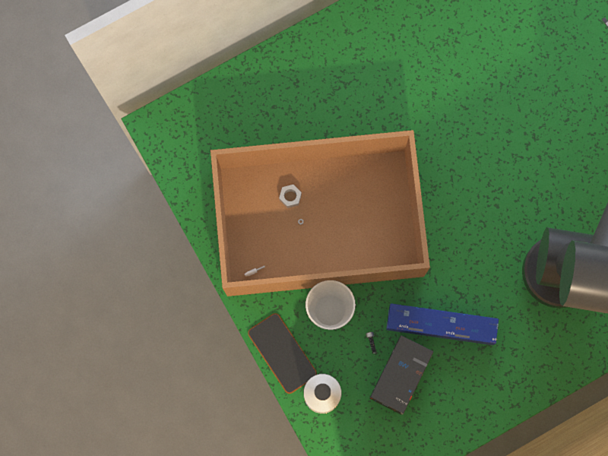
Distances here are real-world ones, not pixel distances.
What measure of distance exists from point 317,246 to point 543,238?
0.432 metres

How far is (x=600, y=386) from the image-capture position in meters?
2.843

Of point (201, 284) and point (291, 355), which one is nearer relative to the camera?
point (291, 355)

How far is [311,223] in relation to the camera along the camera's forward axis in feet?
7.550

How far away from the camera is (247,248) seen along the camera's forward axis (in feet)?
7.525

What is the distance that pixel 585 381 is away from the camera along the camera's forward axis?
2244 mm

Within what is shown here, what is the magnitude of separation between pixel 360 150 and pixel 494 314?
406 mm

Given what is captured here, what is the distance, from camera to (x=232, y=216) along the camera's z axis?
2.305m

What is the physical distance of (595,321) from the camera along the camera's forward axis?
226.4 centimetres

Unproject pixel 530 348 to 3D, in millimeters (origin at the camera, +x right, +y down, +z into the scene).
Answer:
(432, 229, 2256)

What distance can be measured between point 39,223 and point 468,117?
1.161 metres

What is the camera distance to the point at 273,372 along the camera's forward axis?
2.246 metres

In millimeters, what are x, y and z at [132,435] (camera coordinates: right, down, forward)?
(-409, 497, 2834)

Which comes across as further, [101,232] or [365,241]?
[101,232]

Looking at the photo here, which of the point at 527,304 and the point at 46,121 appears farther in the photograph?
the point at 46,121

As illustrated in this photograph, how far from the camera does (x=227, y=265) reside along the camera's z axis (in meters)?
2.227

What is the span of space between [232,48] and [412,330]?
0.687m
